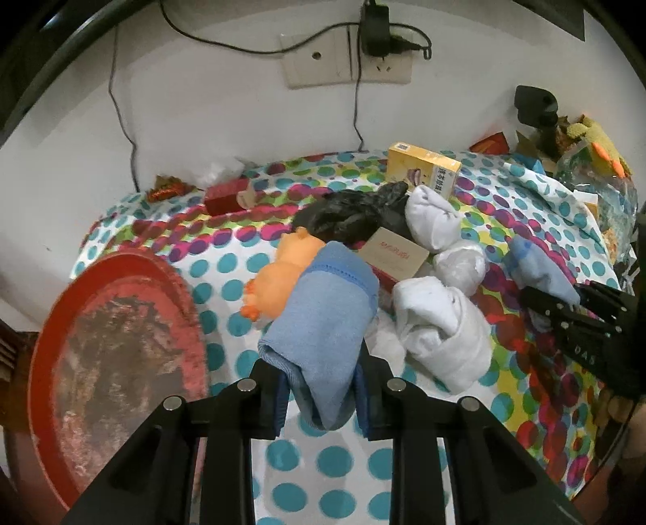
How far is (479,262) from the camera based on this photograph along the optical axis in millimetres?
178

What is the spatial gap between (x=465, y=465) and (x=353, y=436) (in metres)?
0.119

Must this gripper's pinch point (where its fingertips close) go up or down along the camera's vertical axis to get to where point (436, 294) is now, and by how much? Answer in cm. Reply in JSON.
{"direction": "up", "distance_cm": 2.3}

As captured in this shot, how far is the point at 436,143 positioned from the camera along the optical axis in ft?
1.113

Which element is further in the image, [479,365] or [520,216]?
[520,216]

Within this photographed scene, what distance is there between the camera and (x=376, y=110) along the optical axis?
0.966ft

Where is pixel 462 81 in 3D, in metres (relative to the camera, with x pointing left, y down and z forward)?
(-0.211, -0.291, 0.245)

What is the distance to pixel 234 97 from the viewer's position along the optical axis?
257 millimetres

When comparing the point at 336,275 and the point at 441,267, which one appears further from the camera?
the point at 441,267

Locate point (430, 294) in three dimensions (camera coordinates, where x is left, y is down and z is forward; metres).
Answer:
(-0.064, 0.012, 0.137)

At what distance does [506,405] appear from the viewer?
13.5 cm

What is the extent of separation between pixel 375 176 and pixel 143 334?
33.5cm

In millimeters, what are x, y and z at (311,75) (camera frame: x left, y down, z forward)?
(13, -254, 244)

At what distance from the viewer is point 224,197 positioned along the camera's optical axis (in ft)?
0.886

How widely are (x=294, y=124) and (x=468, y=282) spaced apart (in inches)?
11.72

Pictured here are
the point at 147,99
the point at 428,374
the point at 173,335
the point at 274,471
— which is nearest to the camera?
the point at 274,471

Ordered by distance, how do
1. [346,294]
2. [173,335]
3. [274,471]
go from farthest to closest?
1. [173,335]
2. [274,471]
3. [346,294]

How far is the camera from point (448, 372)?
5.42 inches

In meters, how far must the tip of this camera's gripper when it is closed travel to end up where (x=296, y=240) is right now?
0.088

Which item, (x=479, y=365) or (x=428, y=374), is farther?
(x=428, y=374)

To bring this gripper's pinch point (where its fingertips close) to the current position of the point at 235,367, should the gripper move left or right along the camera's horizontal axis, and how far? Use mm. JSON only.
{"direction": "left", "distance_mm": 68}

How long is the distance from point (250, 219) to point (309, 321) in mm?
218

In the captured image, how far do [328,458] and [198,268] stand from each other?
0.713 feet

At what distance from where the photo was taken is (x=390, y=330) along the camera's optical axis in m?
0.156

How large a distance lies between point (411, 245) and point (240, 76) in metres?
0.295

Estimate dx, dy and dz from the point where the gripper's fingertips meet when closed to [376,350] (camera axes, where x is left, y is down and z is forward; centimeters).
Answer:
(-3.4, 1.4, 2.0)

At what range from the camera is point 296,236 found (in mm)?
193
